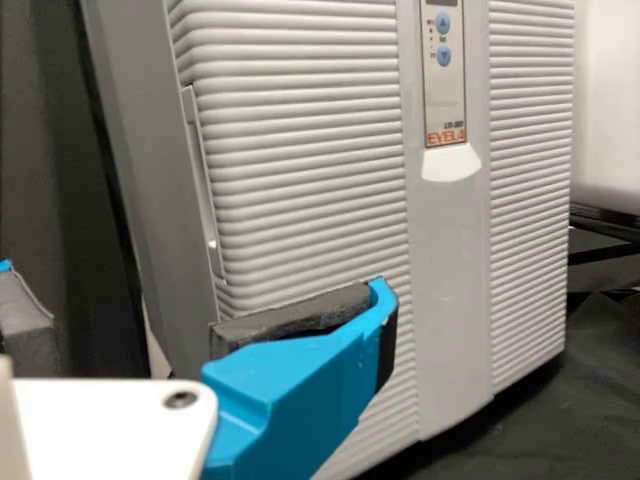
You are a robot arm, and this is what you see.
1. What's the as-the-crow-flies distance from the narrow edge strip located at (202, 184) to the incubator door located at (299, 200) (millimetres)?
55
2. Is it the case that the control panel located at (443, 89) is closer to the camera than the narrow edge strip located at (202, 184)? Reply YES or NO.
NO
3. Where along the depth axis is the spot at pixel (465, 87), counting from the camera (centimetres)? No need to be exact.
32
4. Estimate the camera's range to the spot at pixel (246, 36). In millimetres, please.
228
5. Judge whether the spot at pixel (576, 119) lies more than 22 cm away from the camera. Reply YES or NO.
YES
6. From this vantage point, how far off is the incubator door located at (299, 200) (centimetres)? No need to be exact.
26
